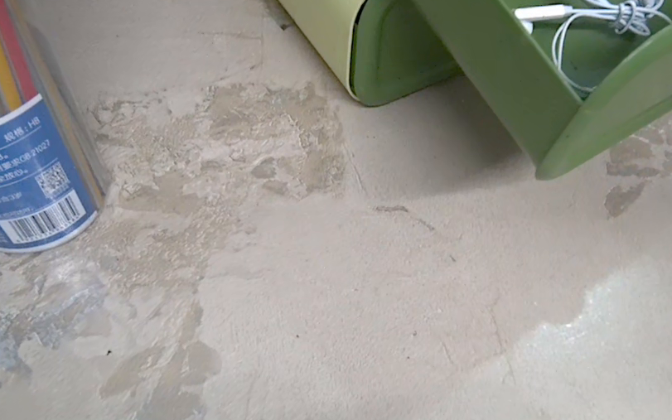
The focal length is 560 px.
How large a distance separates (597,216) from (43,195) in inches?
10.60

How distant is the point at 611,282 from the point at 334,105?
0.587 feet

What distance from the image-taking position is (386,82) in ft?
1.062

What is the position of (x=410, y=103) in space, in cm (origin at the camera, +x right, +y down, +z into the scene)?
(4.6, -5.7, 34.2)

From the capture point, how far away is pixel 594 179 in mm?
313

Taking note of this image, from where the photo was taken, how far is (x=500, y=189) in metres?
0.305

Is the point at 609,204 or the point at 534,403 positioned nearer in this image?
the point at 534,403

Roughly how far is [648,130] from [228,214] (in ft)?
0.842

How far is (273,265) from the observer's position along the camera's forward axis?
10.67 inches

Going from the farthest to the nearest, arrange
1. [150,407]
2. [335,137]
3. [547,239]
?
1. [335,137]
2. [547,239]
3. [150,407]

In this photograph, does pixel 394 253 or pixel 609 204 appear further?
pixel 609 204

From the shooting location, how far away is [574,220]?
295 mm

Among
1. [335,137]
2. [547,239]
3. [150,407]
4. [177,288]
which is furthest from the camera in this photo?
[335,137]

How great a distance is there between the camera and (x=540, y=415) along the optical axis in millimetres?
229

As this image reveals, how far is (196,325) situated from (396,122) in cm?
15.9

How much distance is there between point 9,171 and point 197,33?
0.163m

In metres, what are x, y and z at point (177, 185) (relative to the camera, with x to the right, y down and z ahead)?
(-0.079, -0.009, 0.298)

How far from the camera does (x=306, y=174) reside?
1.004ft

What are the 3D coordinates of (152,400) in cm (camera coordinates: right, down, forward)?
(-7.5, 7.5, 23.0)

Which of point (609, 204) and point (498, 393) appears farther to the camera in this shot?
point (609, 204)

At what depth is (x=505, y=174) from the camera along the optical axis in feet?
1.024

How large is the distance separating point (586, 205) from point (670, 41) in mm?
138

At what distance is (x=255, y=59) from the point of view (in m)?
0.356
